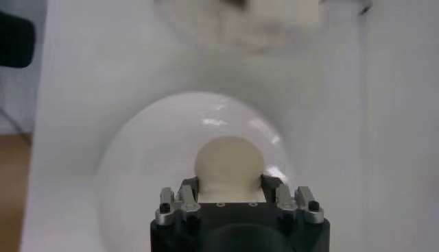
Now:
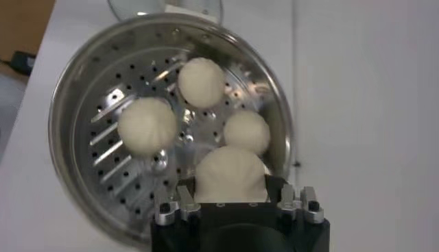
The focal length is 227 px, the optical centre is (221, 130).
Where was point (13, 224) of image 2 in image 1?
[76, 39]
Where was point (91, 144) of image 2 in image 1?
out of view
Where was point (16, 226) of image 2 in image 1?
[79, 41]
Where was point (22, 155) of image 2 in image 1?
out of view
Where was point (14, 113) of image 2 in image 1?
[43, 10]
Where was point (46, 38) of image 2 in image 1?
out of view
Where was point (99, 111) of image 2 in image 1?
out of view
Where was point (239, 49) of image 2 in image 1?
out of view
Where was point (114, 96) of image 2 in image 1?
out of view
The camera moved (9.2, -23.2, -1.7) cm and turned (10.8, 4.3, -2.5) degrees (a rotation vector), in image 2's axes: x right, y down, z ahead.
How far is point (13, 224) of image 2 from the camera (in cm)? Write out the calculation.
Same point in image 1: (76, 39)
Lens distortion: small
Corrected for the turn = (76, 39) rotated by (-10.8, -4.3, 2.5) degrees = (64, 76)
Parallax in y = 76 - 224 = -148 px
Pixels from centre = 76 - 130 = -54 px
Depth = (focal length * move down - pixels from centre * move ahead) / parallax = (227 * (-23.2) - (-54) * (-1.7)) / (-148) = (-5266.4 - 91.8) / (-148) = -5358.2 / (-148) = 36.2 cm
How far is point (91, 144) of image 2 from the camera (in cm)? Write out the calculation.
Same point in image 1: out of view, so can't triangulate
Depth by eye ~ 29.2 cm
